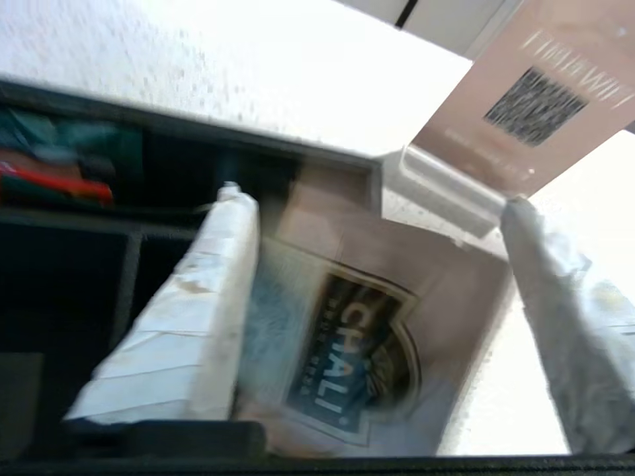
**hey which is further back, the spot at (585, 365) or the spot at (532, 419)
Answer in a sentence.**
The spot at (532, 419), it's more distant.

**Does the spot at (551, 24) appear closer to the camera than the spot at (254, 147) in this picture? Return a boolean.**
False

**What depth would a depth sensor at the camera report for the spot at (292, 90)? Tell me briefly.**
29.8 cm.

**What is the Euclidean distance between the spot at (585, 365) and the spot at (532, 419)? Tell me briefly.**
Roughly 20.0 cm.

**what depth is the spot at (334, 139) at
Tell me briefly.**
Roughly 29.1 cm from the viewpoint.

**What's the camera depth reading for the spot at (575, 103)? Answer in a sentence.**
I'd say 24.5 cm.

